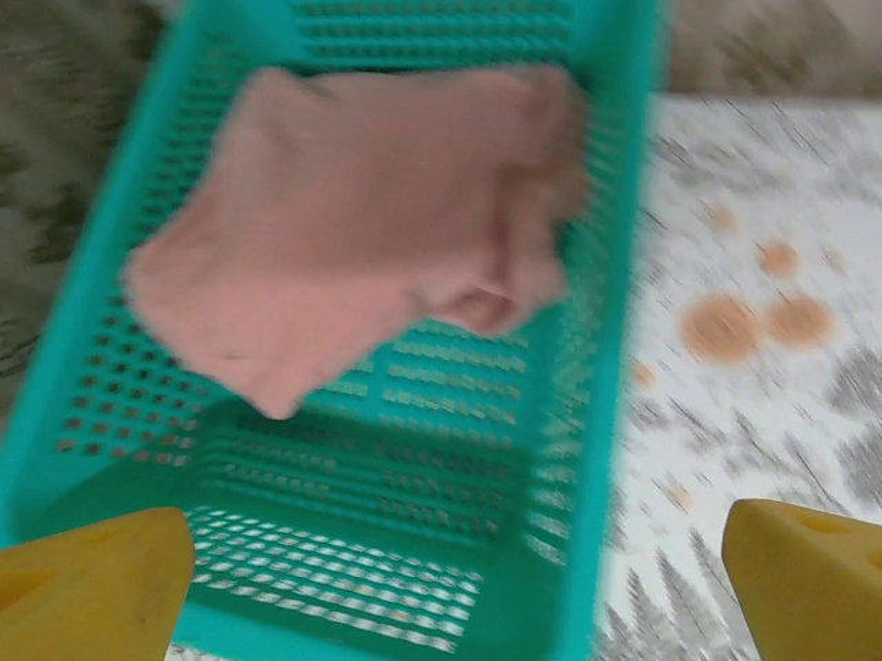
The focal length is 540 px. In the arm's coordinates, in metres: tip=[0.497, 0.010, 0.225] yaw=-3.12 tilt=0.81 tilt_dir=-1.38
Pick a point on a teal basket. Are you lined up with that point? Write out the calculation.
Teal basket: at (415, 519)
Where the gripper would land if lowered vertically: (520, 524)
Offset right in the image ≈ -0.058 m
Offset up in the image ≈ 0.003 m
Image right, in the arm's axes = (cos(yaw), sin(yaw)) = (cos(-3.12), sin(-3.12)) = (-1.000, -0.022)
Image up, in the arm's axes = (-sin(yaw), cos(yaw)) = (0.022, -1.000)
Move = offset right × image right + offset up × image up = -0.058 × (-1.000, -0.022) + 0.003 × (0.022, -1.000) = (0.058, -0.002) m
New position = tip + move = (0.497, 0.010) + (0.058, -0.002) = (0.555, 0.008) m
Distance to move = √(0.058² + (-0.002)²) = 0.058 m
Lined up (within 0.02 m)? 0.058 ≥ 0.02, so no
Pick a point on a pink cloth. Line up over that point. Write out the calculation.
Pink cloth: at (365, 205)
Where the gripper would land if lowered vertically: (520, 524)
Offset right in the image ≈ -0.068 m
Offset up in the image ≈ 0.158 m
Image right, in the arm's axes = (cos(yaw), sin(yaw)) = (cos(-3.12), sin(-3.12)) = (-1.000, -0.022)
Image up, in the arm's axes = (-sin(yaw), cos(yaw)) = (0.022, -1.000)
Move = offset right × image right + offset up × image up = -0.068 × (-1.000, -0.022) + 0.158 × (0.022, -1.000) = (0.071, -0.157) m
New position = tip + move = (0.497, 0.010) + (0.071, -0.157) = (0.568, -0.147) m
Distance to move = √(0.071² + (-0.157)²) = 0.172 m
Lined up already (within 0.02 m)? 0.172 ≥ 0.02, so no
